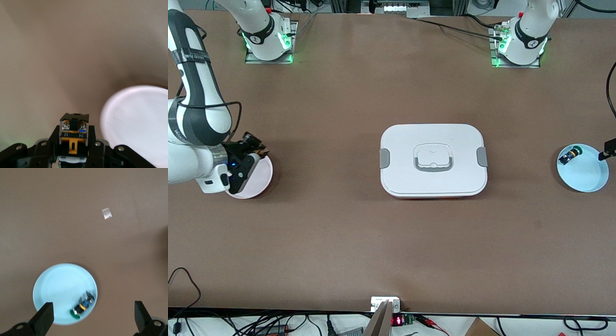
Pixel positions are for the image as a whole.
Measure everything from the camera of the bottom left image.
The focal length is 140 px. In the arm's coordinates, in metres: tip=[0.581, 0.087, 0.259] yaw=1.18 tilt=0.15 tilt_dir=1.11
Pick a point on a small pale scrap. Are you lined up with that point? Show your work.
Small pale scrap: pixel (106, 213)
Going straight down, the gripper lands at: (87, 263)
Offset right in the picture ≈ 0.065 m
Offset up in the picture ≈ 0.155 m
Picture right, in the arm's axes = (cos(yaw), sin(yaw)) = (cos(1.18), sin(1.18)) = (0.381, 0.925)
Picture up, in the arm's axes = (-sin(yaw), cos(yaw)) = (-0.925, 0.381)
Move = offset right × picture right + offset up × picture up = 0.065 × (0.381, 0.925) + 0.155 × (-0.925, 0.381) = (-0.119, 0.119) m
New position = tip + move = (0.581, 0.087) + (-0.119, 0.119) = (0.462, 0.206) m
Length of the move = √((-0.119)² + 0.119²) = 0.168 m
Lined up (within 0.02 m)? 0.168 ≥ 0.02, so no
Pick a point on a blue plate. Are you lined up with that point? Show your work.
Blue plate: pixel (58, 290)
Going straight down, the gripper lands at: (87, 263)
Offset right in the picture ≈ -0.091 m
Offset up in the picture ≈ -0.075 m
Picture right, in the arm's axes = (cos(yaw), sin(yaw)) = (cos(1.18), sin(1.18)) = (0.381, 0.925)
Picture up, in the arm's axes = (-sin(yaw), cos(yaw)) = (-0.925, 0.381)
Move = offset right × picture right + offset up × picture up = -0.091 × (0.381, 0.925) + (-0.075) × (-0.925, 0.381) = (0.035, -0.113) m
New position = tip + move = (0.581, 0.087) + (0.035, -0.113) = (0.616, -0.026) m
Length of the move = √(0.035² + (-0.113)²) = 0.118 m
Lined up (within 0.02 m)? 0.118 ≥ 0.02, so no
